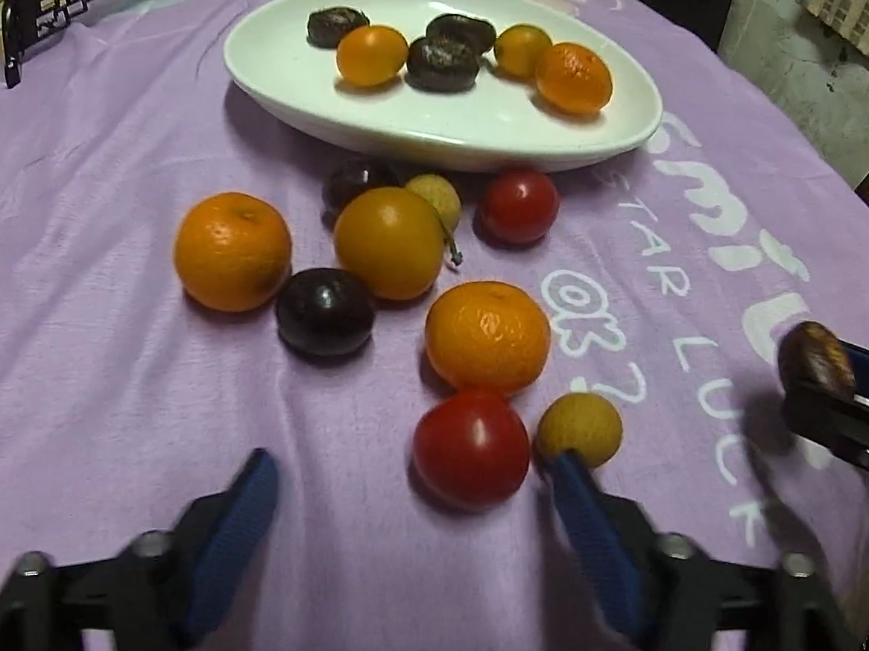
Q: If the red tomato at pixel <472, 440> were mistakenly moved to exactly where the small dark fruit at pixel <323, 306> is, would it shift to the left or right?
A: left
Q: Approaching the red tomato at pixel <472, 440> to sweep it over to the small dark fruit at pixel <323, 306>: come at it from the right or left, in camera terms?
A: right
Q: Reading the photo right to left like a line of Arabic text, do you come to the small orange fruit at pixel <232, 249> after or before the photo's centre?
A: after
